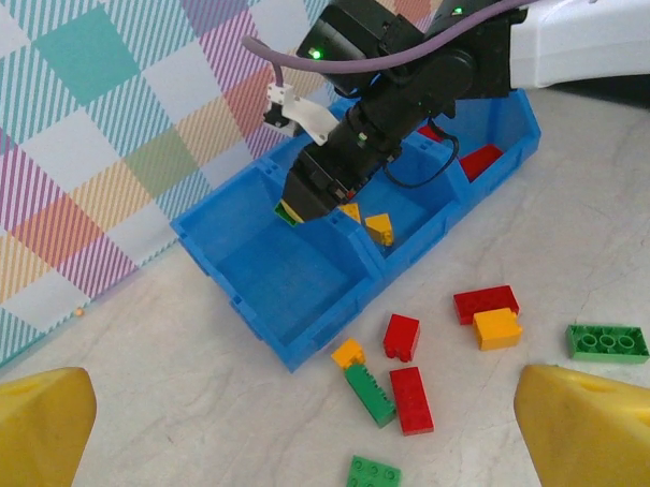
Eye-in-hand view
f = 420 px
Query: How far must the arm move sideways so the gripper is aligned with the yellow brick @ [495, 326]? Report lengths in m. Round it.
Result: From here, 0.21 m right.
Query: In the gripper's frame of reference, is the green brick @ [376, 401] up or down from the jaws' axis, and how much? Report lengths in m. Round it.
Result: Move 0.28 m down.
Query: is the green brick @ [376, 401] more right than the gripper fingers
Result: yes
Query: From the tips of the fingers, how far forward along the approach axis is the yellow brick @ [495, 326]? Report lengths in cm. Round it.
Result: Around 29 cm forward.
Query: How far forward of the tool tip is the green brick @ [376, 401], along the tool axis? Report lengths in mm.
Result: About 245 mm, forward only.
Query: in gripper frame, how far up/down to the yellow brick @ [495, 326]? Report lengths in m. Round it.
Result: It's 0.22 m down.
